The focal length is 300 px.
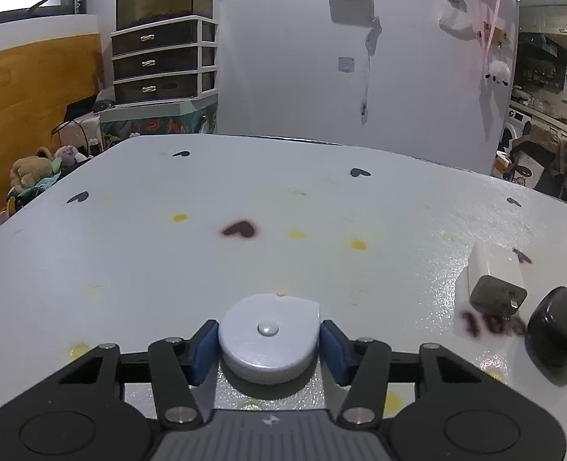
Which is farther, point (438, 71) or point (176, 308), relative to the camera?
point (438, 71)

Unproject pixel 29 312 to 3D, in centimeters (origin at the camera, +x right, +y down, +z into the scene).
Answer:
(-18.8, 5.6, 15.8)

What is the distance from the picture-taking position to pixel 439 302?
0.192m

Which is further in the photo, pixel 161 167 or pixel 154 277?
pixel 161 167

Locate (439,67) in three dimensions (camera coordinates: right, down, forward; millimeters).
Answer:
(560, -596, 866)

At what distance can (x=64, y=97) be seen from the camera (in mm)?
844

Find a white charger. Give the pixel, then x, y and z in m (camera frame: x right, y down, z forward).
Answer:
[493,281], at (0.151, 0.033, 0.175)

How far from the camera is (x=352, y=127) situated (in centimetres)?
105.4

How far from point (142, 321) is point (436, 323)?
0.190m

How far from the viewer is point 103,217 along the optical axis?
0.267 m

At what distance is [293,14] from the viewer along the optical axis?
2.830 ft

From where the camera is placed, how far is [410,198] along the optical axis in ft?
1.072

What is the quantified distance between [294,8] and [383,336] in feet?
3.561

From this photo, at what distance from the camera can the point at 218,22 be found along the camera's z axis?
901mm

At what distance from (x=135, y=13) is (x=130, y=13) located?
23 millimetres

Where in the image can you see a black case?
(558,332)

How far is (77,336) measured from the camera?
149mm

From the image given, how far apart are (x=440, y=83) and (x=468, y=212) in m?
0.852

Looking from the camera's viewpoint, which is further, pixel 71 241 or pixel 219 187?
pixel 219 187
